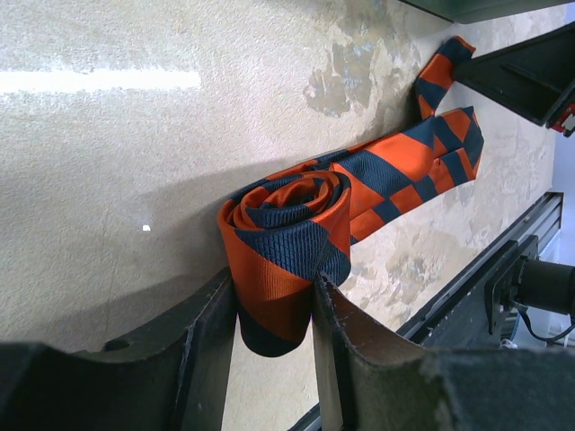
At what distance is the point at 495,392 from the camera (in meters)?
0.031

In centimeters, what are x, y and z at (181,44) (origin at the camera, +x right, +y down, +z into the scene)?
(-4.3, -6.7, 13.4)

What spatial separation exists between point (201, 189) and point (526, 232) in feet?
1.734

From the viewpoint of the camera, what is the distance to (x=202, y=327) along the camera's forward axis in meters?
0.085

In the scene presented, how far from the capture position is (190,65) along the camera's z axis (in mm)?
137

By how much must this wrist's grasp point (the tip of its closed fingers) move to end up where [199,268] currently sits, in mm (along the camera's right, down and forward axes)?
(-32, -3, 3)

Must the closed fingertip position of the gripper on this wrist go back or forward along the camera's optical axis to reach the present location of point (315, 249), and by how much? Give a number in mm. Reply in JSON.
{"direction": "back", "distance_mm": 24}

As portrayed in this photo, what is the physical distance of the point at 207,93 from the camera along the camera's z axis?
0.144 meters

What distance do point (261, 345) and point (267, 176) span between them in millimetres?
78

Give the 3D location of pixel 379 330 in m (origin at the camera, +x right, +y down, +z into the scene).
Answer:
(0.021, 0.027, 0.083)

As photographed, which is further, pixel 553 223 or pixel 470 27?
pixel 553 223

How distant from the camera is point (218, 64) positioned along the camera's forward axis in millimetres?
146

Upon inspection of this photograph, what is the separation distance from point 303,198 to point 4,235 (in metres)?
0.101

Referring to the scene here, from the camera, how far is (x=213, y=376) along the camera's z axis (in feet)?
0.311

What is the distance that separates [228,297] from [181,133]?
0.068 m

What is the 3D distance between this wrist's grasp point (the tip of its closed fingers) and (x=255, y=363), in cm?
6.1

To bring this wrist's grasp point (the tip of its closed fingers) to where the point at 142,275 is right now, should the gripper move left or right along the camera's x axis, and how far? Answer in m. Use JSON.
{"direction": "left", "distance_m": 0.050}

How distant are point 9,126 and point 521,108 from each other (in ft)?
0.989

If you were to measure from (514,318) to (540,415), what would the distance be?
1.887 ft

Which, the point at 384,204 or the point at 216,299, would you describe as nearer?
the point at 216,299

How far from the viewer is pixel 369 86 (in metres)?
0.219

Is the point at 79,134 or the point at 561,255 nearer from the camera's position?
the point at 79,134

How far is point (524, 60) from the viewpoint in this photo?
0.250 meters

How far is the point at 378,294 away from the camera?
255mm

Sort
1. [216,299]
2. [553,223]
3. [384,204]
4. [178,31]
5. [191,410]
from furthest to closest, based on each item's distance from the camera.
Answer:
[553,223]
[384,204]
[178,31]
[216,299]
[191,410]

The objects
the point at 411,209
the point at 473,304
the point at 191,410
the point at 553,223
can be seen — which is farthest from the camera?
the point at 553,223

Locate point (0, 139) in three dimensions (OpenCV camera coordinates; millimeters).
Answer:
(-85, -23, 101)
